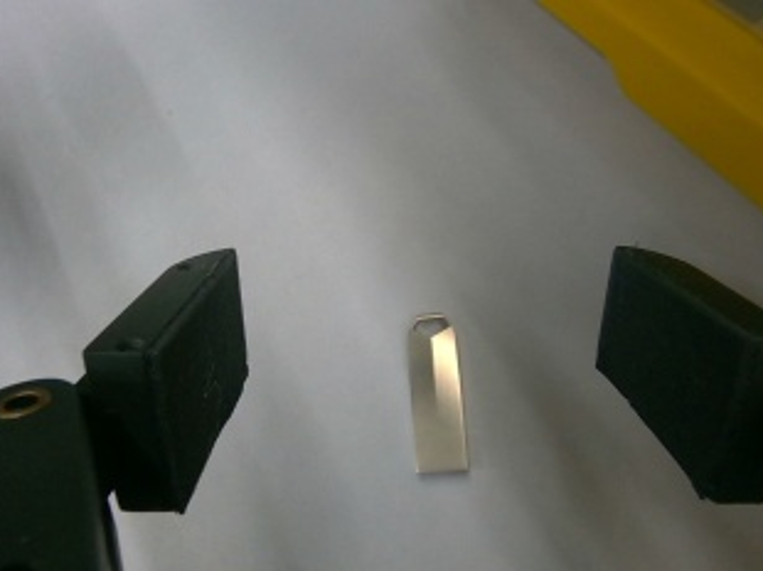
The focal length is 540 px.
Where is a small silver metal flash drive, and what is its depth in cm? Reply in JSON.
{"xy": [439, 397], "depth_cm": 13.0}
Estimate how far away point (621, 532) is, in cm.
11.4
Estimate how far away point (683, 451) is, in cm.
8.2
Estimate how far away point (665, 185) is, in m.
0.136
